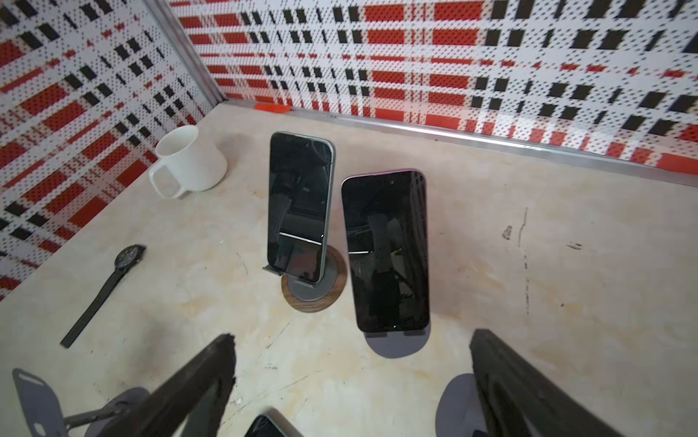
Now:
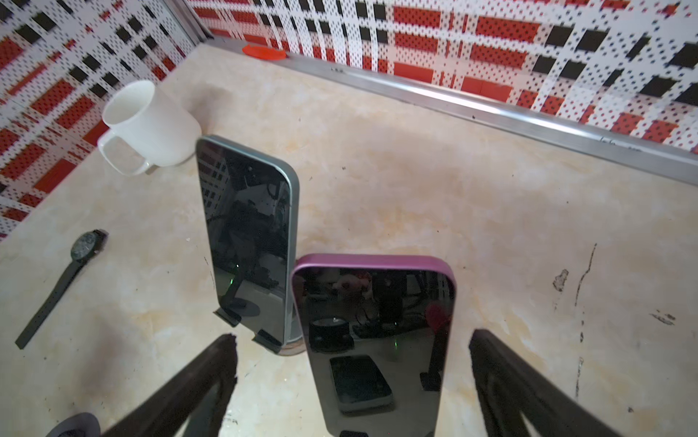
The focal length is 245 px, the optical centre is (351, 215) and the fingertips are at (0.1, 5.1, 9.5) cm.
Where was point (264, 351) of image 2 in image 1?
[295, 312]
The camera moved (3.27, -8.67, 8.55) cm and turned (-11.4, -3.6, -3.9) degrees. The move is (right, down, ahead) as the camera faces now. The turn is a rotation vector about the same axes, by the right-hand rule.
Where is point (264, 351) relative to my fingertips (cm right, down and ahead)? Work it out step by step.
Same point in image 1: (295, 312)
Lens distortion: small
Corrected for the turn = (295, 312) rotated by (11.4, 3.6, 3.9) degrees = (309, 255)
Shift in y = 255 - 351 = -96 px
Pixels from centre = 255 - 215 = 40 px
Depth = (focal length * move down - pixels from centre * move ahead) / shift = (245 * (-8.67) - 40 * 8.55) / (-96) = (-2124.15 - 342) / (-96) = -2466.15 / (-96) = 25.7 cm
Right of the camera ≈ -9.1 cm
Down from the camera ≈ 13.4 cm
Offset = (right, down, depth) - fingertips = (-9.1, 13.4, 25.7) - (0.1, 5.1, 9.5) = (-9.2, 8.3, 16.2) cm
Between the fingers? no
